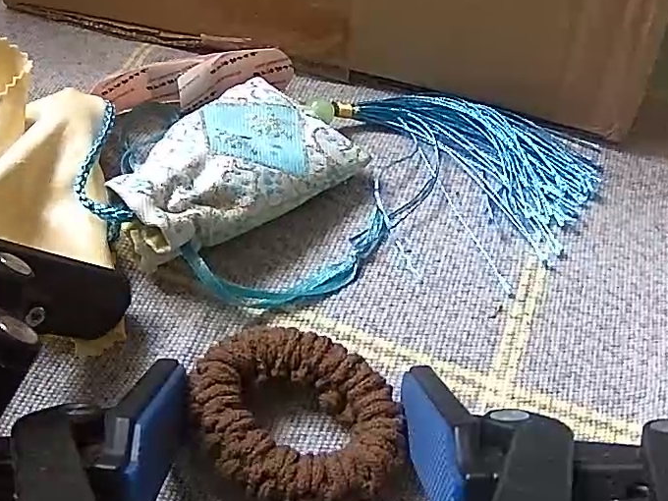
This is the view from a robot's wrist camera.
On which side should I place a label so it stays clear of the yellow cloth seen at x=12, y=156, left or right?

right

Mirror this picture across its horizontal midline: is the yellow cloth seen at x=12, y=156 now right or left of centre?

left

